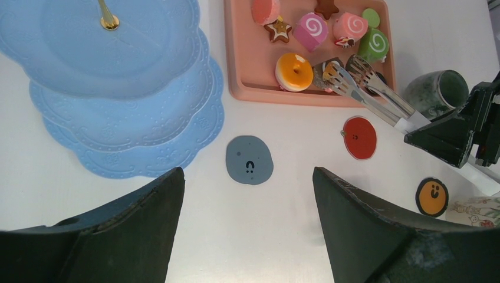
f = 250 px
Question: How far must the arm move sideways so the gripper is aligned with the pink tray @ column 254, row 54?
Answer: 8 mm right

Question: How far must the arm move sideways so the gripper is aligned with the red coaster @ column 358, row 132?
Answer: 220 mm right

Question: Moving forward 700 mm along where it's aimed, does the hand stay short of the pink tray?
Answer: no

